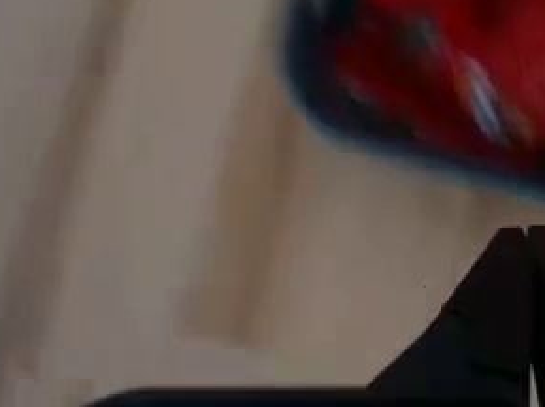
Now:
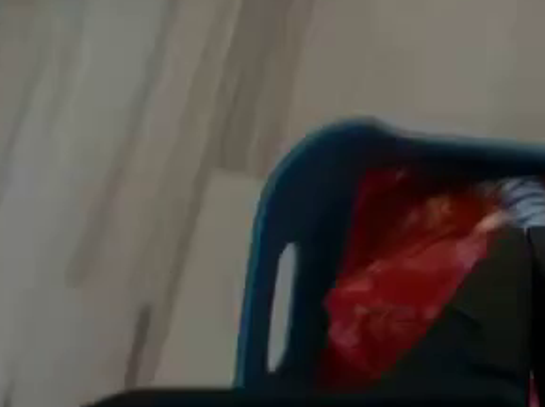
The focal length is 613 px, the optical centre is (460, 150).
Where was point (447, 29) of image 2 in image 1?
out of view
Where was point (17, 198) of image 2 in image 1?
out of view
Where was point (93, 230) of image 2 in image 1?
out of view
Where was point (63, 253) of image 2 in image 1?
out of view
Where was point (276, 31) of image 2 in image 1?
out of view
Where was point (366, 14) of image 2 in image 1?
out of view
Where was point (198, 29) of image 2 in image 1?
out of view
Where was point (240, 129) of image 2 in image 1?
out of view
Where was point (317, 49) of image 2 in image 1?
out of view
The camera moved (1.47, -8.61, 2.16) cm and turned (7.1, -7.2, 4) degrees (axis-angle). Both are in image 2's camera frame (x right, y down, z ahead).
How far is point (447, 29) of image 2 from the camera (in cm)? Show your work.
Same point in image 1: out of view, so can't triangulate
Depth: about 21.7 cm
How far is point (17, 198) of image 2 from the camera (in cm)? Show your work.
Same point in image 1: out of view, so can't triangulate
Depth: about 21.7 cm
